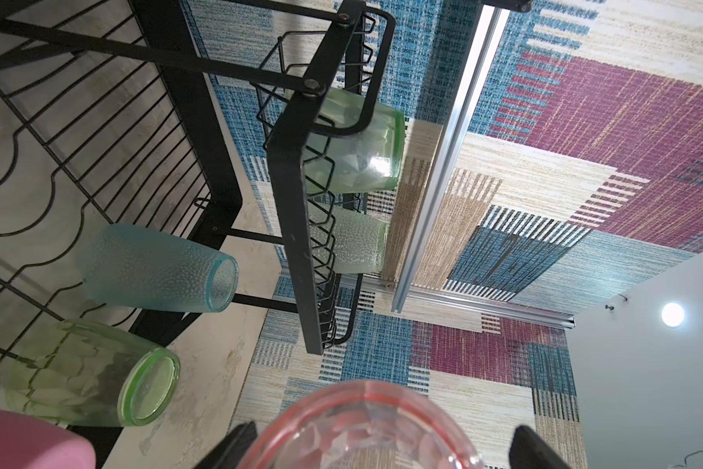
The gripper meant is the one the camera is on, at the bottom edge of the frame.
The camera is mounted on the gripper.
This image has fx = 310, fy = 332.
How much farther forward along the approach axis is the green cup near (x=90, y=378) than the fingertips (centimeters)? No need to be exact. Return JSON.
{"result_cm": 13}

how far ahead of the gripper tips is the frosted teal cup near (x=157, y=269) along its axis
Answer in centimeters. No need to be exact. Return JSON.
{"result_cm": 20}

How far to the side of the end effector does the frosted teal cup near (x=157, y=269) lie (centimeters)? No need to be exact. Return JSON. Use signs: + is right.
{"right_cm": -21}

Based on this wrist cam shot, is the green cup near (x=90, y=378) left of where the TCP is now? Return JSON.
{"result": true}

